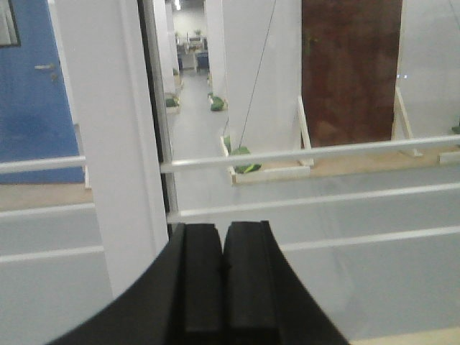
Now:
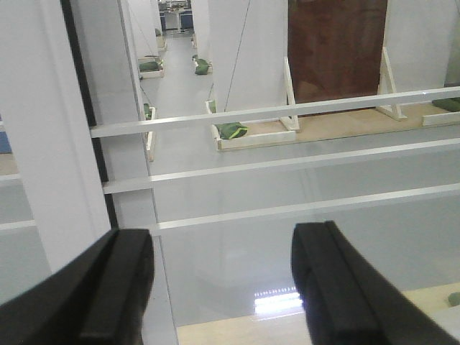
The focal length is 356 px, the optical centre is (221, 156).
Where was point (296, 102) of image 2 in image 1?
[311, 141]
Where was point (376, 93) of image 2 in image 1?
[390, 132]
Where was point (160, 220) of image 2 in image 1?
hidden
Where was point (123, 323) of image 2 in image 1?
on the gripper
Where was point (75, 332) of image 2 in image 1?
on the gripper
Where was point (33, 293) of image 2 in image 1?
on the gripper
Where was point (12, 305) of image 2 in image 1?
on the gripper
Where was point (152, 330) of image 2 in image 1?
out of view
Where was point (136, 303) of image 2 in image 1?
on the gripper
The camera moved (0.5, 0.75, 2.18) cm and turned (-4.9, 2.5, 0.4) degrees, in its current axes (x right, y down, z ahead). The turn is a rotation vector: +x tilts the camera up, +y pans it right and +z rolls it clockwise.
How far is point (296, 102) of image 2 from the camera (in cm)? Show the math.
Same point in image 1: (311, 141)
Lens distortion: small
Without the rotation = (311, 141) rotated by (4.9, -2.5, -0.4) degrees = (295, 110)
Disparity in y = 110 − 102 = 8 px, too small to triangulate
Estimated depth ≈ 42.6 cm
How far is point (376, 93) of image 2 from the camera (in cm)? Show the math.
Same point in image 1: (390, 132)
Lens distortion: small
Without the rotation = (390, 132) rotated by (4.9, -2.5, -0.4) degrees = (373, 101)
Disparity in y = 101 − 93 = 8 px, too small to triangulate
Estimated depth ≈ 43.3 cm
